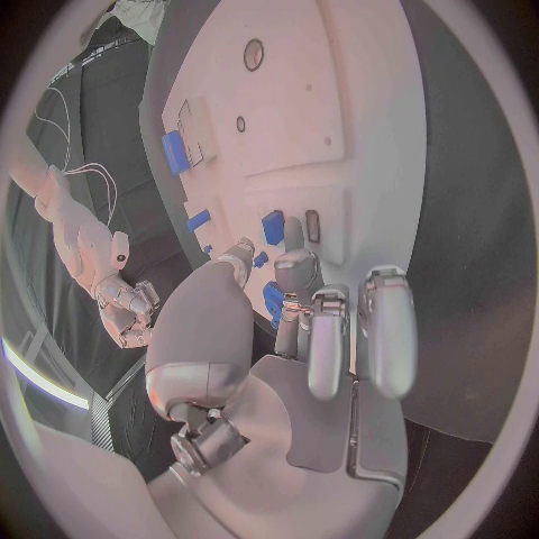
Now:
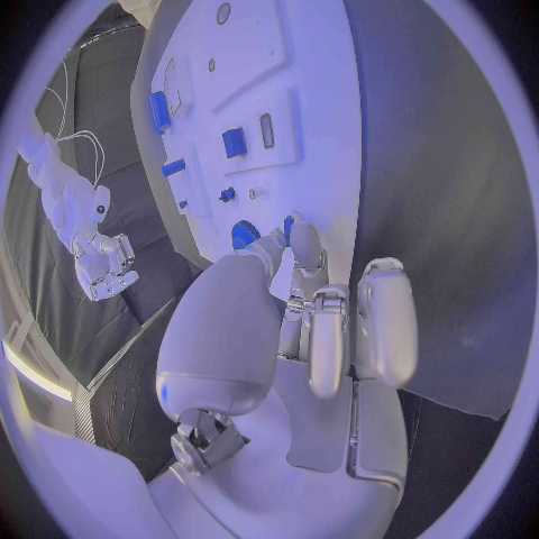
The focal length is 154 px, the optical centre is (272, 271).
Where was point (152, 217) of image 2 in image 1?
[167, 234]
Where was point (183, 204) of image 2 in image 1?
[208, 249]
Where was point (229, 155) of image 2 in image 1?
[269, 240]
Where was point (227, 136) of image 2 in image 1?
[267, 222]
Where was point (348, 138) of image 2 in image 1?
[397, 256]
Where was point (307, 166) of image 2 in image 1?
[351, 266]
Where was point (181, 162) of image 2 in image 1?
[205, 213]
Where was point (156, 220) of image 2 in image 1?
[172, 237]
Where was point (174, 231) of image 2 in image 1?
[193, 257]
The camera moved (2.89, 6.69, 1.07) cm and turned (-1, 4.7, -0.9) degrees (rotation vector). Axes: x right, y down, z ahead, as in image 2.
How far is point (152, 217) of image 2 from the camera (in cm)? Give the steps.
Match in image 1: (167, 234)
Lens distortion: too large to triangulate
Depth: about 87.8 cm
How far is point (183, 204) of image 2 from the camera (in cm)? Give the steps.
Match in image 1: (208, 249)
Lens distortion: too large to triangulate
Depth: about 27.5 cm
